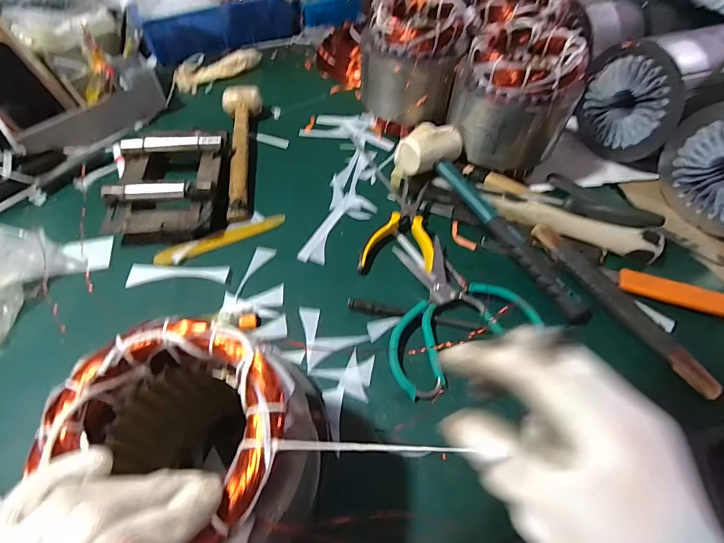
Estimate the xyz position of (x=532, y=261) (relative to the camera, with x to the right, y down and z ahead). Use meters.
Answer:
(0.189, -0.012, 0.458)

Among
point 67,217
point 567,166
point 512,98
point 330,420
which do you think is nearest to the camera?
point 330,420

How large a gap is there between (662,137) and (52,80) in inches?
33.38

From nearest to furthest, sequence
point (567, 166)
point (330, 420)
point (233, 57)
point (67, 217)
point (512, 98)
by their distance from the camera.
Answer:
point (330, 420) → point (512, 98) → point (67, 217) → point (567, 166) → point (233, 57)

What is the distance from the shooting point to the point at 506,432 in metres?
0.188

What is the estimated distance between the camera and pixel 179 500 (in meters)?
0.179

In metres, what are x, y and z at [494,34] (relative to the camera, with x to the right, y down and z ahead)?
(0.164, -0.295, 0.504)

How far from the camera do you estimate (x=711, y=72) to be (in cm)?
52.4

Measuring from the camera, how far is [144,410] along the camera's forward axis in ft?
0.987

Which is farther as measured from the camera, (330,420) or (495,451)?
(330,420)

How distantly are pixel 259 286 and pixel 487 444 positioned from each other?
13.40 inches

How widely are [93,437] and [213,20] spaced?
75.7cm

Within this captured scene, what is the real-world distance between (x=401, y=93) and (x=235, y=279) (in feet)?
1.208

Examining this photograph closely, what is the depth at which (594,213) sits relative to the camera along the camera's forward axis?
1.647 ft

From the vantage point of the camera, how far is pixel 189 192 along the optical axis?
1.625 ft

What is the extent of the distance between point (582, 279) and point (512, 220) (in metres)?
0.111

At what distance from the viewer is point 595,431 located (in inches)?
6.98

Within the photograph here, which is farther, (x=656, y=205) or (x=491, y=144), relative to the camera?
(x=656, y=205)

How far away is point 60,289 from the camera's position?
1.520ft

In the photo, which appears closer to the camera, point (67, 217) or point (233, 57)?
point (67, 217)

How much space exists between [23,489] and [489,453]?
0.704 ft

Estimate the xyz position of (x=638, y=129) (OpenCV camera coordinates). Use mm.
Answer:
(382, -197, 572)

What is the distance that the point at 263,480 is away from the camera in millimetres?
204
